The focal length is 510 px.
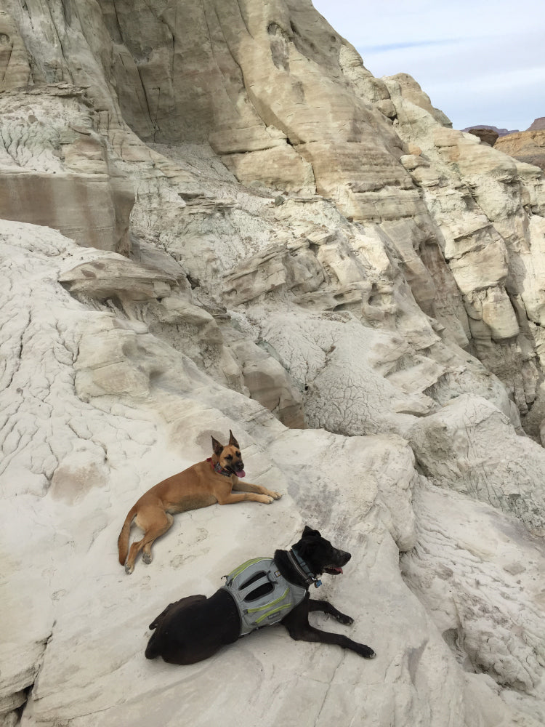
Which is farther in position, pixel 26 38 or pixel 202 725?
pixel 26 38

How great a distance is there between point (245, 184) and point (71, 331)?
12.0 meters

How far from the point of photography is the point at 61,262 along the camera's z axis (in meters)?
6.99

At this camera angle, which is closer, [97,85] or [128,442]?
[128,442]

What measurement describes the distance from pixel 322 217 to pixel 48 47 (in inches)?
320

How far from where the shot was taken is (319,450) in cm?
566

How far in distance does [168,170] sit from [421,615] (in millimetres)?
13259

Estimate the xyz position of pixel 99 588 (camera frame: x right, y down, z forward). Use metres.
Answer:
(-1.13, 1.47, 3.34)

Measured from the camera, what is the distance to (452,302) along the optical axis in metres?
16.4

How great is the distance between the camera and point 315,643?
304cm

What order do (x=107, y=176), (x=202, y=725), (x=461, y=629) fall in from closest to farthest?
(x=202, y=725)
(x=461, y=629)
(x=107, y=176)

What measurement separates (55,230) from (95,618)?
6.46m

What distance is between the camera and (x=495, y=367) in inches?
647

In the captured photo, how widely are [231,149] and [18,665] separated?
16.3 meters

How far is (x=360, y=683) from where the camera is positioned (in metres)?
2.88

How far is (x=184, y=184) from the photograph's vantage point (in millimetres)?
14023

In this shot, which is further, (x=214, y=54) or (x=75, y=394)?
(x=214, y=54)

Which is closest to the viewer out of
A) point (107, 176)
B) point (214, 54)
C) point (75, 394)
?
point (75, 394)

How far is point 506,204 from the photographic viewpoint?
56.7 feet

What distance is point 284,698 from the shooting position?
2.70 meters

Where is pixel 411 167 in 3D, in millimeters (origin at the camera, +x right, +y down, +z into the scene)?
(4716, -6637, 17328)

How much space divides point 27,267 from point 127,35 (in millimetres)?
13634

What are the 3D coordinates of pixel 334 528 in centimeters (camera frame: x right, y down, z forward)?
(52, 137, 427)
